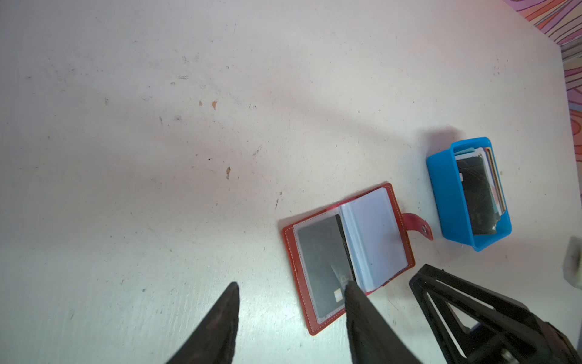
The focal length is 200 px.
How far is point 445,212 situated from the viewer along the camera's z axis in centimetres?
28.0

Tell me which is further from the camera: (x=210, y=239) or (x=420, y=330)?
(x=420, y=330)

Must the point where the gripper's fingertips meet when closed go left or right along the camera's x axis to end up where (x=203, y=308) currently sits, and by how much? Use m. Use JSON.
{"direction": "left", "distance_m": 0.076}

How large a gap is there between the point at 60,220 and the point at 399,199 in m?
0.337

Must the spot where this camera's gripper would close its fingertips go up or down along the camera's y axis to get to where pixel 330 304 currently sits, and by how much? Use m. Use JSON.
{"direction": "down", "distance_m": 0.070}

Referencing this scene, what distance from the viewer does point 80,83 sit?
0.537 feet

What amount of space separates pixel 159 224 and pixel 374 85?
29.5 cm

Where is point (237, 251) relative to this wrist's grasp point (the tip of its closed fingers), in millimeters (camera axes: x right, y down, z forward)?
(-51, 13, 97)

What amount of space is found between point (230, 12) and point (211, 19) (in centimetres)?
2.2

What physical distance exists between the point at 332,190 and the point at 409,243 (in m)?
0.127

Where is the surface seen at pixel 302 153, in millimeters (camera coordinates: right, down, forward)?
(11, -27, 227)

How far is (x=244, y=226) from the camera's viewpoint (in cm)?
19.6

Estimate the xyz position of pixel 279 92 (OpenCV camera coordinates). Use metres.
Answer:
(-0.015, -0.091, 0.226)

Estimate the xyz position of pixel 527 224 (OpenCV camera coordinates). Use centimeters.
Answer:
(43.5, 7.9, 37.6)

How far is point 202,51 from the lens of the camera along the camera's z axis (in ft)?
0.661

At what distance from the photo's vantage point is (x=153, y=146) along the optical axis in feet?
0.579

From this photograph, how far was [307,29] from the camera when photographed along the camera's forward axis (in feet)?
0.821

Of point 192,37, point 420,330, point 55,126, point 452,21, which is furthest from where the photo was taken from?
point 452,21

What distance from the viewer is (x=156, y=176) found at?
0.175 metres

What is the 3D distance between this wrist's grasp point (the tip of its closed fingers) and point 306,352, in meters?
0.156

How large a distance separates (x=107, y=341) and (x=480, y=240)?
400 mm

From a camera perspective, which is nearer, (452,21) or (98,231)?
(98,231)

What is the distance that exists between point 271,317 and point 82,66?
0.854 feet

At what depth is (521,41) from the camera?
461 millimetres

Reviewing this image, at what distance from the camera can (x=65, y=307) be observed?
0.145 metres

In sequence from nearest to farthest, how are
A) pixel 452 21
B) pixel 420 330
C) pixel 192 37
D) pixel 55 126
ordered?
pixel 55 126
pixel 192 37
pixel 420 330
pixel 452 21

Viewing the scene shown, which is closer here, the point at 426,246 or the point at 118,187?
the point at 118,187
